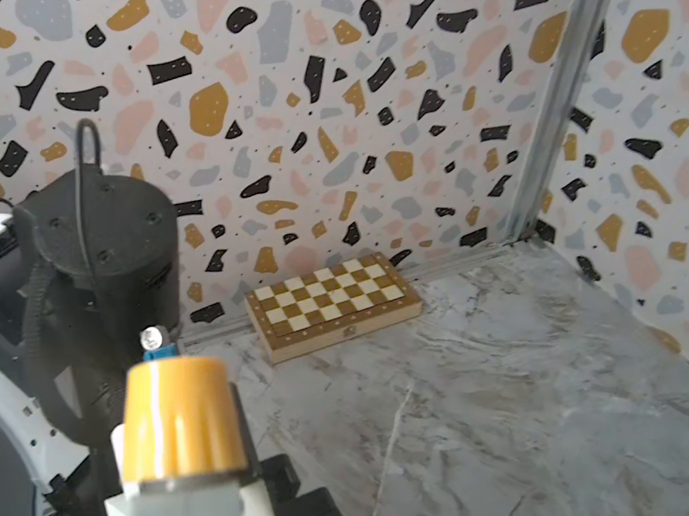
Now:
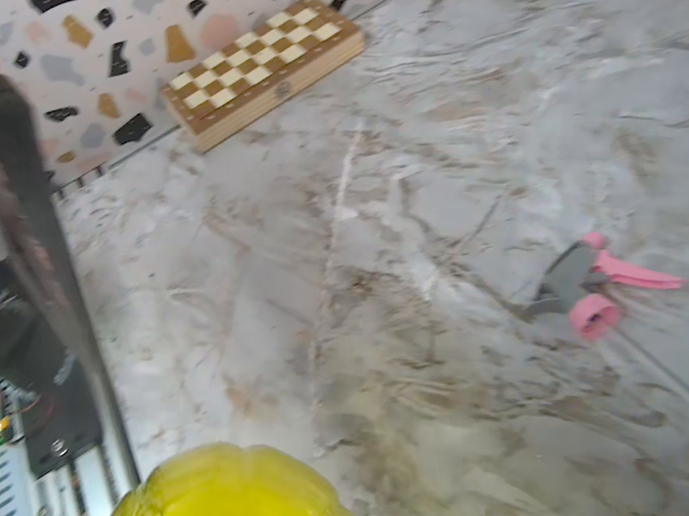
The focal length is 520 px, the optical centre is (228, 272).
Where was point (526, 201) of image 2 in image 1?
[544, 508]
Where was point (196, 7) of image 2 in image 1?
[289, 238]
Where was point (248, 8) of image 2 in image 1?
[328, 247]
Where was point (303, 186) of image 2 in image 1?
[358, 428]
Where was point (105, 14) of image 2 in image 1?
[219, 228]
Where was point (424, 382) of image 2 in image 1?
out of view
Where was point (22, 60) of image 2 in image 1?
hidden
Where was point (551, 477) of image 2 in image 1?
out of view
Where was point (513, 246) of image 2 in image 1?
out of view
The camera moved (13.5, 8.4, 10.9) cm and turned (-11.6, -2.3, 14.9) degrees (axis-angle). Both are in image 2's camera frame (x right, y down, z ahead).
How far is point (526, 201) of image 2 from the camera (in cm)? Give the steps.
Match in image 1: (544, 508)
Lens distortion: small, but non-square pixels can throw off triangulation
Estimated depth ≈ 47.0 cm
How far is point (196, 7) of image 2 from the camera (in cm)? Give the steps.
Match in image 1: (289, 238)
Lens distortion: small, but non-square pixels can throw off triangulation
Estimated depth ≈ 68.7 cm
